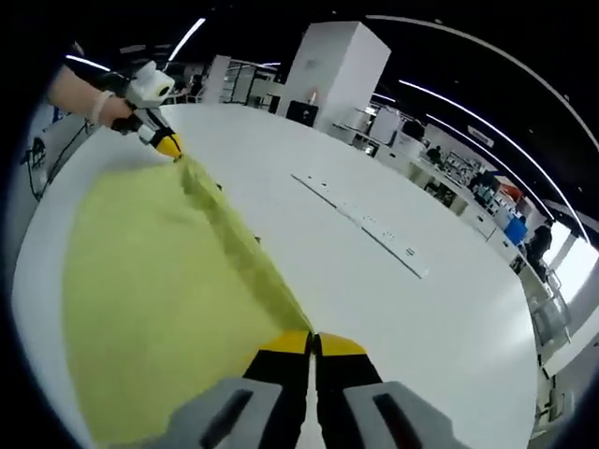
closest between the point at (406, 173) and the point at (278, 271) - the point at (278, 271)
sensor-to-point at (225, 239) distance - 0.18 metres
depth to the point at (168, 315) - 0.10 metres
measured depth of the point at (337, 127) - 2.39 metres
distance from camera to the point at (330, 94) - 2.07 metres
